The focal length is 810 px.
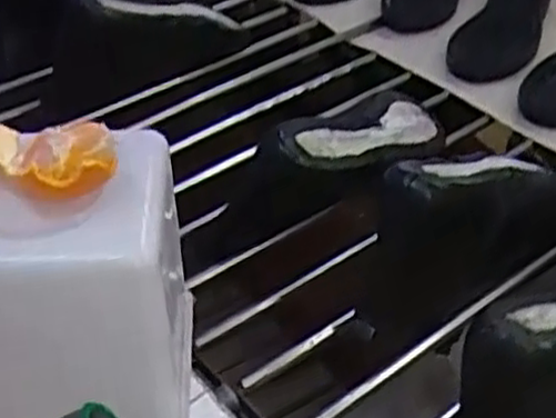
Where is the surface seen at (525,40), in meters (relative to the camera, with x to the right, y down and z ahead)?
(0.305, -0.207, 1.025)

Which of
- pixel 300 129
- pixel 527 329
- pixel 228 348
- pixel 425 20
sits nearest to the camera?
pixel 527 329

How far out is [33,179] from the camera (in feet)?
1.393

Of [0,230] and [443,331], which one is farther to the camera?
[443,331]

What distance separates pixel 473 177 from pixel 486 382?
0.645 feet

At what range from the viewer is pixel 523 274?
70.5 centimetres

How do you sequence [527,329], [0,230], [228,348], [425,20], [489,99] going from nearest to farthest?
[0,230] → [527,329] → [228,348] → [489,99] → [425,20]

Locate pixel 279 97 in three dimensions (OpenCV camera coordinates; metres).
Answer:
(0.001, -0.130, 0.954)

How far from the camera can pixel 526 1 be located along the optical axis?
3.562ft

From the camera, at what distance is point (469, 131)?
0.902 m

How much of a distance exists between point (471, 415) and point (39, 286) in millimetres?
289

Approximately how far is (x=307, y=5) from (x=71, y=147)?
81.0 cm

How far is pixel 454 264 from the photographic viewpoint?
2.174ft

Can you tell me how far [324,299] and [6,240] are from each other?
308 mm

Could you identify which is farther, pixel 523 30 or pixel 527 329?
pixel 523 30

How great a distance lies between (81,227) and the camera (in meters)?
0.432

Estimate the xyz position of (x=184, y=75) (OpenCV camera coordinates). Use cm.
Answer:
(-11.4, -16.3, 99.9)

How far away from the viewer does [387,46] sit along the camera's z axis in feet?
3.504

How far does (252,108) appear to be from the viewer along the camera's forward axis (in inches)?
36.71

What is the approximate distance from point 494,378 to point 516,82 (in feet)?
1.784

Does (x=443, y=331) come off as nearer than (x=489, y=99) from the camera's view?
Yes

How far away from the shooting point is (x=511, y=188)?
2.267ft

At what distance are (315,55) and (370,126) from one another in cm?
33.3
